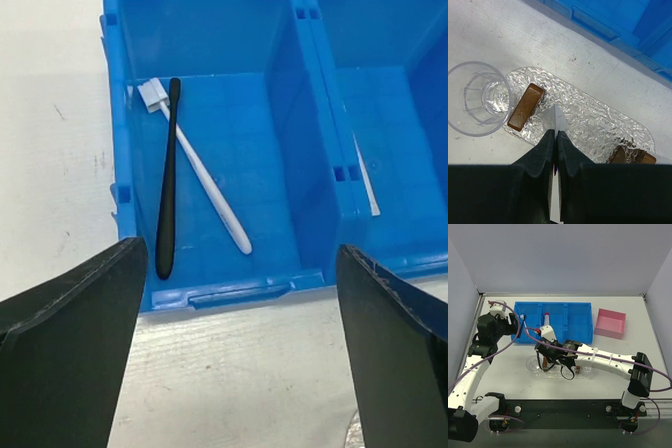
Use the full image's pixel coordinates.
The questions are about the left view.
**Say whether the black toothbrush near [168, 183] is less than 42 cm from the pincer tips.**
yes

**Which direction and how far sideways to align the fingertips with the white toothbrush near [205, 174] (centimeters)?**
Maybe 4.0 cm to the left.

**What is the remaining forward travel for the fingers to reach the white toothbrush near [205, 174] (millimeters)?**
It's 184 mm.

